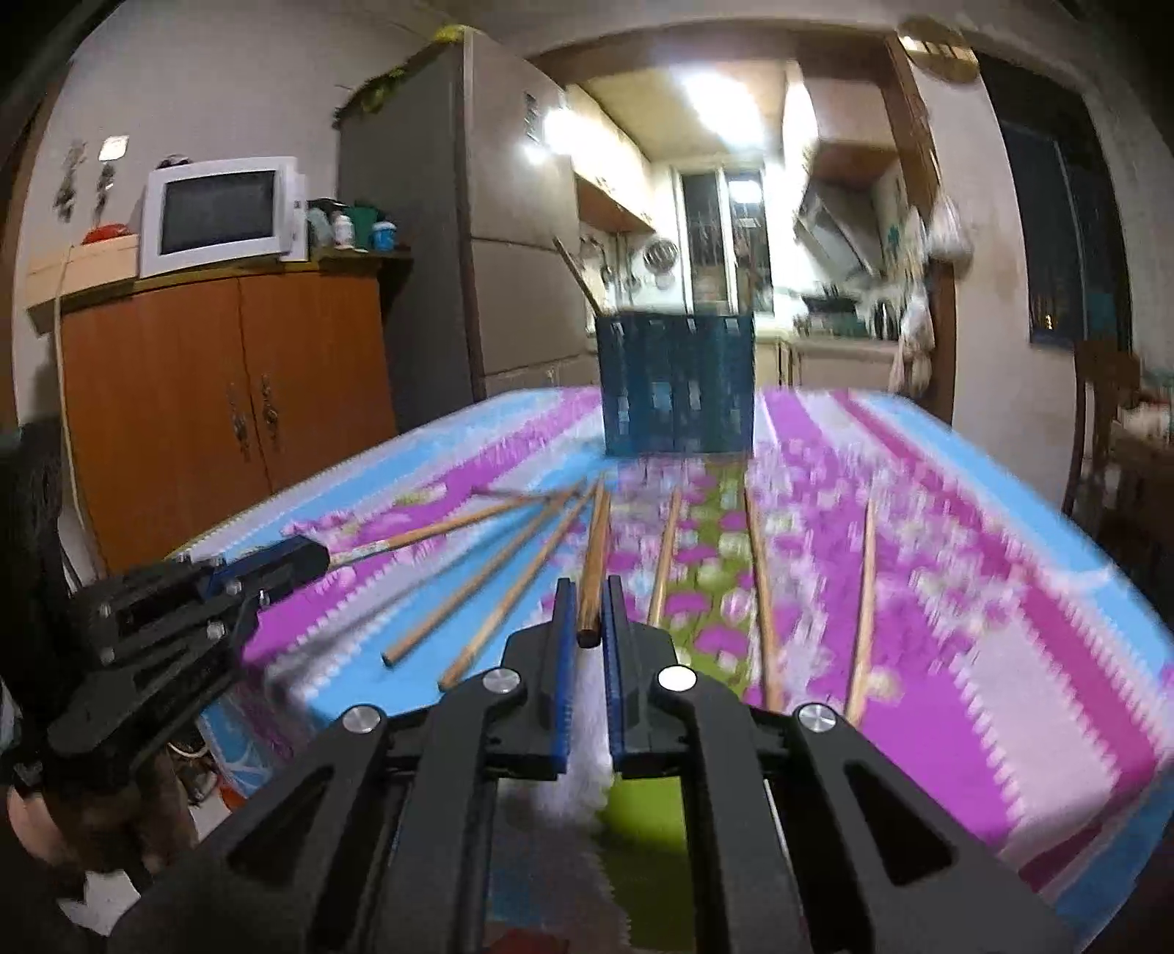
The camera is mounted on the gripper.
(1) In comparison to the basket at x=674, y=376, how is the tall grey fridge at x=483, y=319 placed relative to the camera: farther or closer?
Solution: farther
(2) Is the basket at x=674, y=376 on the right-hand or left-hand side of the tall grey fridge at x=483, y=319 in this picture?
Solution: right
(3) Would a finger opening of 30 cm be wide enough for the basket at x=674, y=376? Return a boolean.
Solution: true
